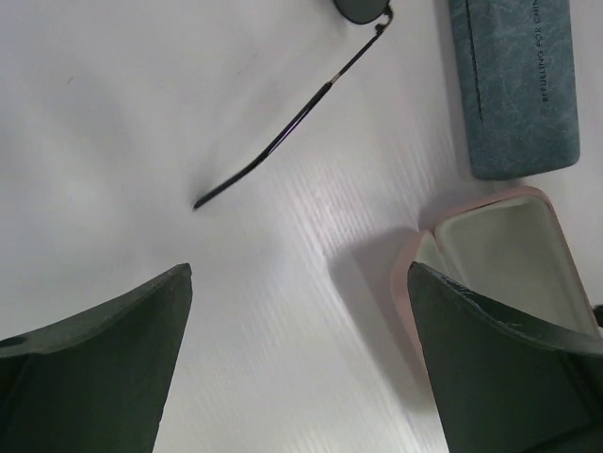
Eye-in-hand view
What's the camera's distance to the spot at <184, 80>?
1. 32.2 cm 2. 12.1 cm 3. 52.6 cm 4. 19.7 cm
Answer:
4.
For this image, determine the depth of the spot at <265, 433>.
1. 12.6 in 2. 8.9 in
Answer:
2.
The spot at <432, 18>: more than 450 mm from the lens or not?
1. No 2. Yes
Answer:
1.
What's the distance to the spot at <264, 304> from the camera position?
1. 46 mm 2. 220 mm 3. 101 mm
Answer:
2.
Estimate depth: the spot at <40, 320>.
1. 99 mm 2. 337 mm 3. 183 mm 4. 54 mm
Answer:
3.
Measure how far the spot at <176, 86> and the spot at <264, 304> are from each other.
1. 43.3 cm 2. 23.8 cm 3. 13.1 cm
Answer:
3.
